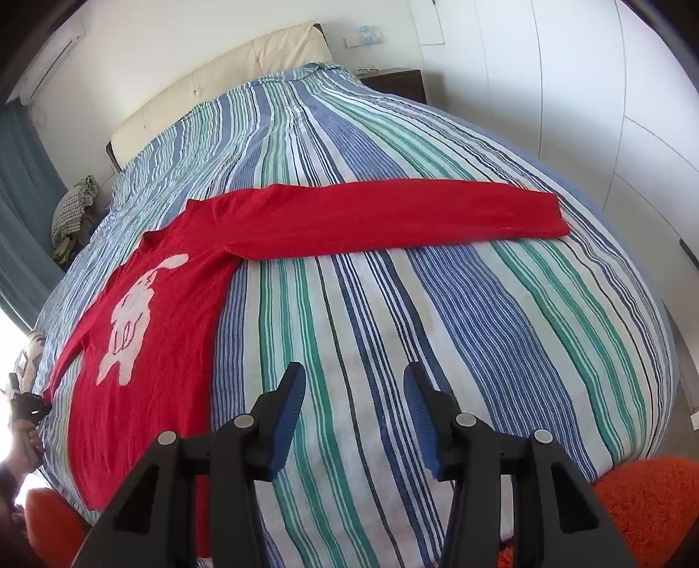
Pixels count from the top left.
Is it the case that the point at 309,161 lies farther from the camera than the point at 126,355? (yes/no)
yes
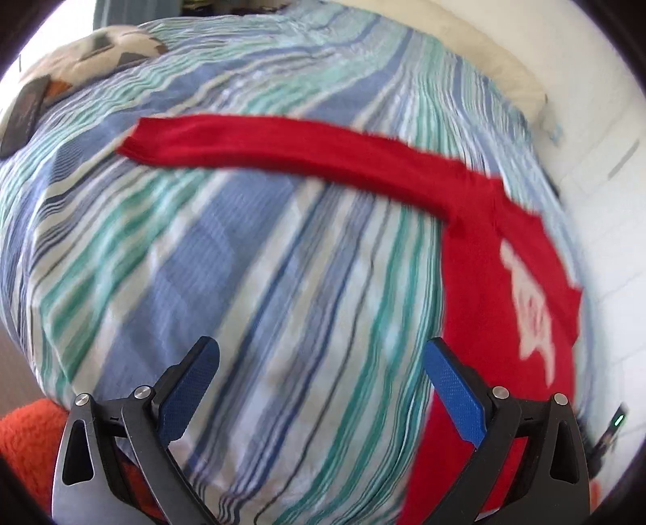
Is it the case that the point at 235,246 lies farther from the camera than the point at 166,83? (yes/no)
no
